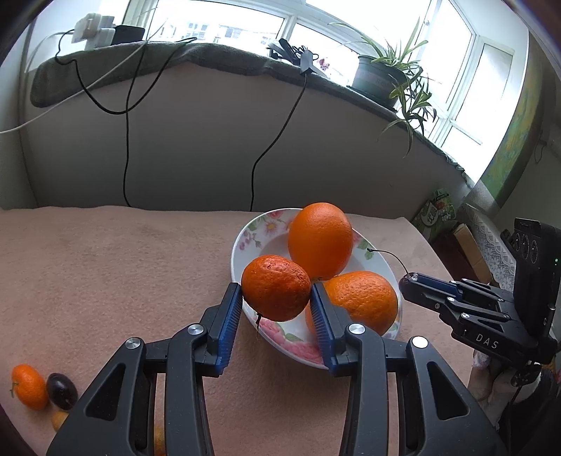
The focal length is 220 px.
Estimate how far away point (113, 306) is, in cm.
13.2
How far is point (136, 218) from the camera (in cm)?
20.3
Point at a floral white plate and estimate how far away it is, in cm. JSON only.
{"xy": [245, 239], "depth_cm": 19.6}
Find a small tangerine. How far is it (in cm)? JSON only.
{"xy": [275, 288], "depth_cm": 10.0}
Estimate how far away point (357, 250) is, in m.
0.248
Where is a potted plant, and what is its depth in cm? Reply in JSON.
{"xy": [379, 77], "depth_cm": 36.7}
